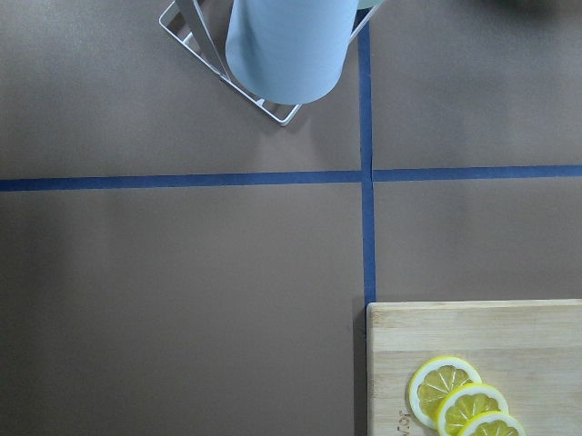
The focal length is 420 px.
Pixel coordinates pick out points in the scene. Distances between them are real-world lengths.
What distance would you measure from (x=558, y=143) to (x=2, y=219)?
47.5 cm

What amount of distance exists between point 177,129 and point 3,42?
16.7 centimetres

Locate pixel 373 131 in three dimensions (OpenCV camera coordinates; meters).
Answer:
(0.069, -0.075, 0.356)

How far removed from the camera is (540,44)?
355 millimetres

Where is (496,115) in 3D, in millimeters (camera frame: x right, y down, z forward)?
(174, -88, 355)

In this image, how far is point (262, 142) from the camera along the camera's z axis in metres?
0.356

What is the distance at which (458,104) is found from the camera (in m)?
0.355

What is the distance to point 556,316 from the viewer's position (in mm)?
340

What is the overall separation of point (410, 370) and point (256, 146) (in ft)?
0.730

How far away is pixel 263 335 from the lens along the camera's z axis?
0.356m

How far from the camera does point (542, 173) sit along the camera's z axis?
0.356 metres

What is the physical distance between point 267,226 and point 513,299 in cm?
21.6

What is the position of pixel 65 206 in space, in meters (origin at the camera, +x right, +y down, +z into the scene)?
(-0.191, -0.011, 0.356)

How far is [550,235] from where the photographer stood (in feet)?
1.167

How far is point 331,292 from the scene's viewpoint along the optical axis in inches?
14.02

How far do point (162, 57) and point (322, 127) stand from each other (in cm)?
14.7

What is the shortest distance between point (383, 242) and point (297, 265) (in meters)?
0.075

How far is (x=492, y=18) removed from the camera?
1.163 feet
